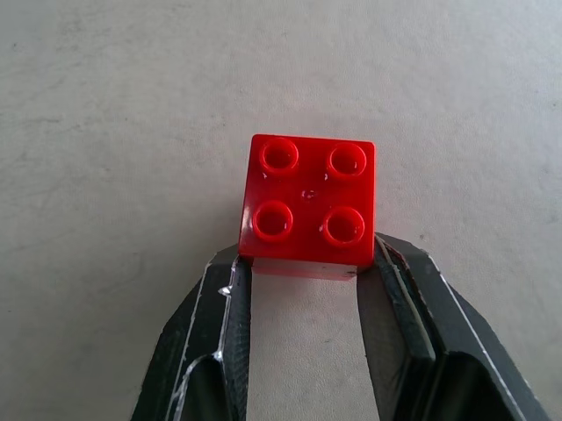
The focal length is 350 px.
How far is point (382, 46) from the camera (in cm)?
13.9
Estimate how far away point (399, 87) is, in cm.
13.3
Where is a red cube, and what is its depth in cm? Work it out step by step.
Location: (306, 203)
Endpoints: (243, 202), (374, 211)
Size in pixels = sqrt((374 - 243)^2 + (211 - 202)^2) = 131 px
Real size: about 3.1 cm
Distance = focal length * real size / size in pixels = 350 * 3.1 / 131 = 8.3 cm
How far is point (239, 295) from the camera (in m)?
0.078
